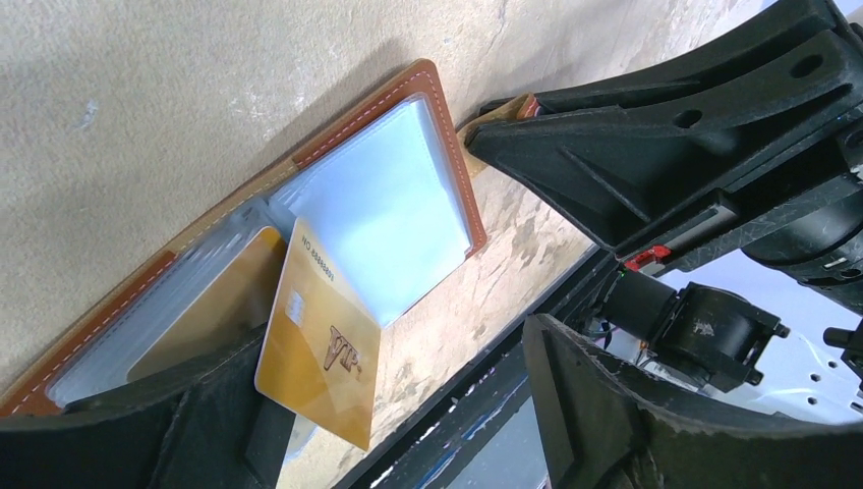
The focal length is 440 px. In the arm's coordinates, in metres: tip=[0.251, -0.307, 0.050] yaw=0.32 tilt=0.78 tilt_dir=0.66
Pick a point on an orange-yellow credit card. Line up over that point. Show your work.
Orange-yellow credit card: pixel (319, 294)
Where the gripper would land: (353, 271)
Gap right in the picture ≈ -0.020 m
Gap up in the picture ≈ 0.007 m, ignoring height (the point only appears below the landing spot because of the viewpoint)
Picture right, in the arm's axes = (cos(yaw), sin(yaw)) = (cos(0.32), sin(0.32)) = (0.949, 0.315)
Picture up, in the arm's axes = (-sin(yaw), cos(yaw)) = (-0.315, 0.949)
Move = gap right * picture right + gap up * picture up = -0.020 * (0.949, 0.315) + 0.007 * (-0.315, 0.949) = (-0.021, 0.000) m
New position = tip + move = (0.251, -0.307) + (-0.021, 0.000) = (0.230, -0.307) m
Distance to move = sqrt((-0.021)^2 + 0.000^2) = 0.021 m
Already lined up (within 0.02 m)? 0.021 >= 0.02, so no
